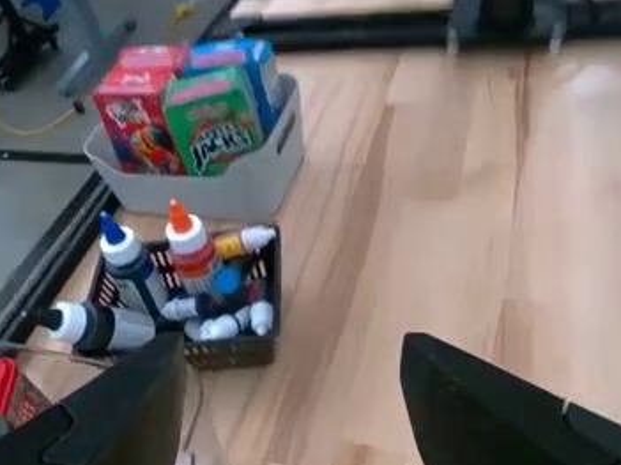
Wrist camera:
**find the forward offset of the green box located at x=211, y=105 from the fingertips along the tool axis
(Unit: centimeters)**
41.6 cm

**How deep is the blue box located at x=246, y=53 relative to the fingertips, in the gripper's pointing direction (centimeters)?**
44.5 cm

**Does reaching the blue box located at x=246, y=53 mean moving the hand left or right?**
left

